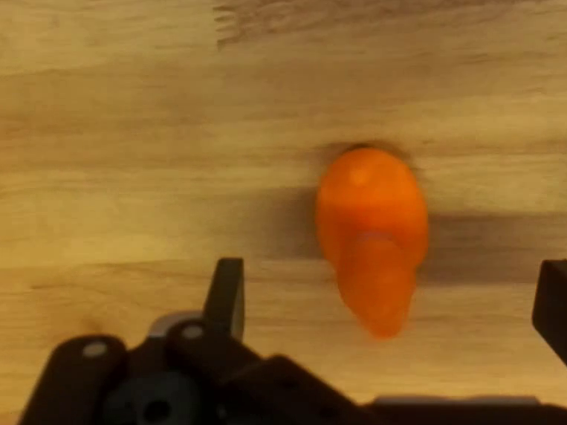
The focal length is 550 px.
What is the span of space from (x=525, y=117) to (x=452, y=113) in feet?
0.075

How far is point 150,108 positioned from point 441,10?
100mm

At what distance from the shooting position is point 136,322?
232mm

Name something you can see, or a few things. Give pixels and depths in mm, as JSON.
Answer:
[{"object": "orange rubber duck", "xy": [372, 202], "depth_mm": 172}]

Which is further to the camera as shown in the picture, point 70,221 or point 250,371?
point 70,221

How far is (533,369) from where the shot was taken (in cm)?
21.8

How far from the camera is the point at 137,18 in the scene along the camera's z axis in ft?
0.581

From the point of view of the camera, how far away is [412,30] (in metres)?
0.168

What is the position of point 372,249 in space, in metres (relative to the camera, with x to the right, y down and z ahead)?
(0.027, 0.011, 0.167)

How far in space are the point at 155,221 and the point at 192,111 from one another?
4.7cm

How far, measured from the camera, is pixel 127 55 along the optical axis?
183 millimetres

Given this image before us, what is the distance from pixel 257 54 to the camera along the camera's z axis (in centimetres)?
17.7

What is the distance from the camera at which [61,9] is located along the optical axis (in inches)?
7.04

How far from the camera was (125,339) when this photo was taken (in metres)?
0.237

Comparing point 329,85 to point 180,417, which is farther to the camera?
point 329,85

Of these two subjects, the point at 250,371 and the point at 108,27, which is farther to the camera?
the point at 108,27

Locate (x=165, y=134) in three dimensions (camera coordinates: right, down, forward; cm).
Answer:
(-4.2, -2.7, 19.3)
